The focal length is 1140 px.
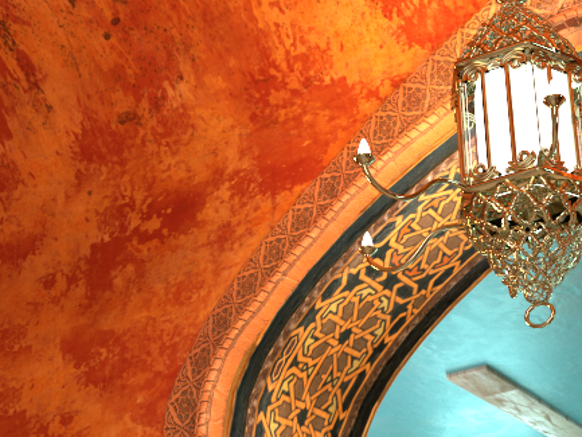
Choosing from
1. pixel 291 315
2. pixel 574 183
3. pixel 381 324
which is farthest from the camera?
pixel 381 324

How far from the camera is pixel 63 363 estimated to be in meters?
5.97

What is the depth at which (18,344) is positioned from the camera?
6192 mm

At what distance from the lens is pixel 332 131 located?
5599mm

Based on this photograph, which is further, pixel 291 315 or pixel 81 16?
pixel 81 16

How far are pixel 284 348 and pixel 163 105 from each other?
4.44 ft

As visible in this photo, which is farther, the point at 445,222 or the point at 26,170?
the point at 26,170

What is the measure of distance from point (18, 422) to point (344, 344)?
155cm

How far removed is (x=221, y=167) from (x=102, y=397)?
47.4 inches

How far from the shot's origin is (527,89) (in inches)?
145

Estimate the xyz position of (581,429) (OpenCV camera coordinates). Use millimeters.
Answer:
(2611, 1920, 10274)

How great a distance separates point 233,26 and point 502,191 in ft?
8.07

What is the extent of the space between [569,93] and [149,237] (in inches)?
108

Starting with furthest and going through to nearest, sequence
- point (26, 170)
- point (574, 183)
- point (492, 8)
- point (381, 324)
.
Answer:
point (26, 170), point (381, 324), point (492, 8), point (574, 183)

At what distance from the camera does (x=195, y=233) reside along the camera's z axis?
582 cm

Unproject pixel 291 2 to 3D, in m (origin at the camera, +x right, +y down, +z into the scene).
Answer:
(0.00, -0.98, 5.64)

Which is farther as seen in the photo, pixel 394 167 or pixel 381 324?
pixel 381 324

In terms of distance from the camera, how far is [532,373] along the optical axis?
8972 millimetres

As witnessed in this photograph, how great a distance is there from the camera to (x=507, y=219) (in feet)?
11.7

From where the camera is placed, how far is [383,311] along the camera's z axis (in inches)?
233

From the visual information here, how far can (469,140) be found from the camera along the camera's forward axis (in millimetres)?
3738

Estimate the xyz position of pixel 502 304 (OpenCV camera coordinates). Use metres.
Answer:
(1.38, 0.56, 7.73)

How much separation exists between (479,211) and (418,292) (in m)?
2.24
